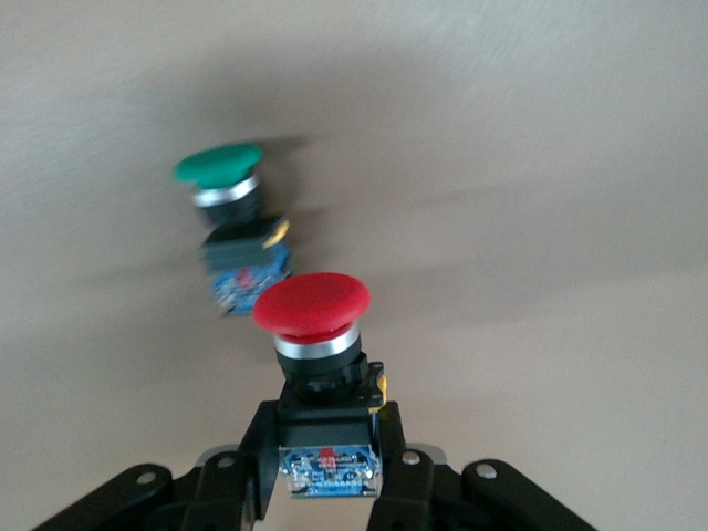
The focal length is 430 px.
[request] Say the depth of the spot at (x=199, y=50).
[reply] The depth is 18.9 centimeters.
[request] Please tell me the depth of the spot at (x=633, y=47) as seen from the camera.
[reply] 17.9 centimeters from the camera.
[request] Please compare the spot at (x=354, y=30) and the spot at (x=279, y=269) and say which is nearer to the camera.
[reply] The spot at (x=354, y=30) sits closer.
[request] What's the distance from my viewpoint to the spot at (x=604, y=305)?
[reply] Estimated at 23.6 centimeters.
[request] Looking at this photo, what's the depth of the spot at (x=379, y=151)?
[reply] The camera is 20.5 centimeters from the spot at (x=379, y=151).
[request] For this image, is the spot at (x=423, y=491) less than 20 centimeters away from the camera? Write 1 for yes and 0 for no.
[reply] 1
